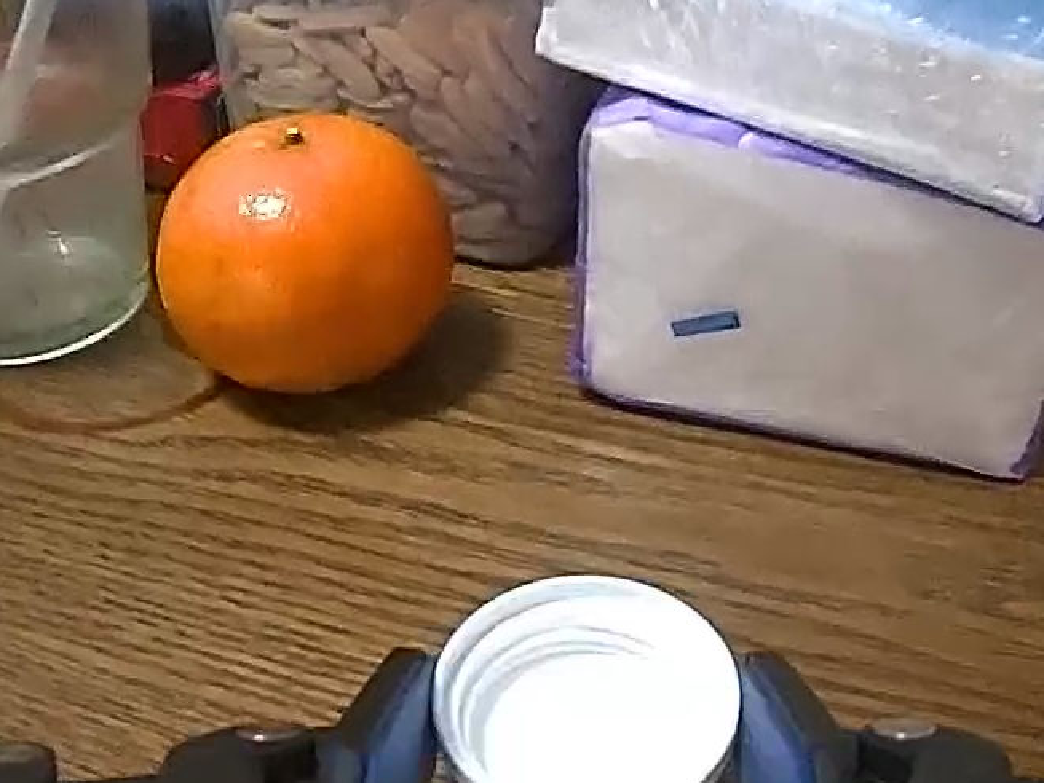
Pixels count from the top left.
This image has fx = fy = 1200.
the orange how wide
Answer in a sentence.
My estimate is 64 mm.
